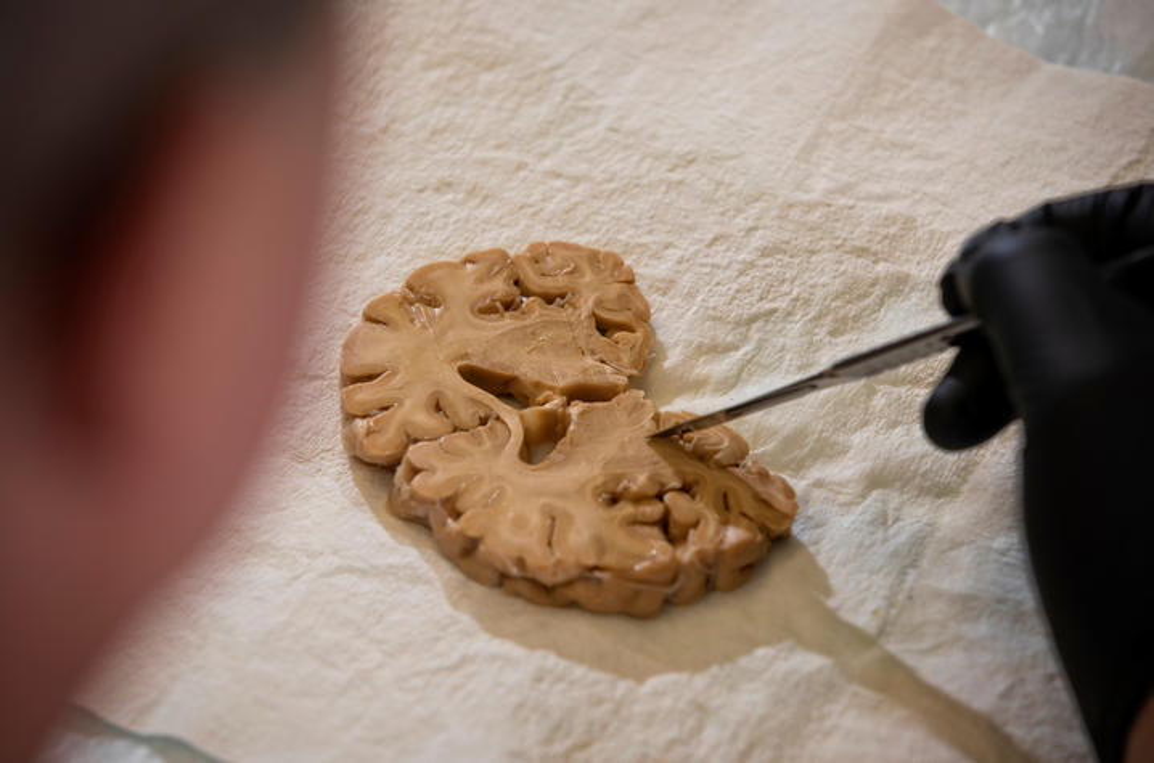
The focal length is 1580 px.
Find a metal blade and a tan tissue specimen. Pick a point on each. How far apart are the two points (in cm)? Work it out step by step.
Metal blade: at (839, 373), depth ≈ 38.2 cm
Tan tissue specimen: at (566, 397), depth ≈ 43.3 cm
Gap in the image plane ≈ 6.7 cm
Depth gap = 43.3 − 38.2 = 5.1 cm
Total distance = √(gap in the image plane² + depth gap²) = √(6.7² + 5.1²) = 8.4 cm
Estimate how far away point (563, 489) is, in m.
0.401
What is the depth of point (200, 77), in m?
0.202
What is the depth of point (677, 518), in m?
0.397
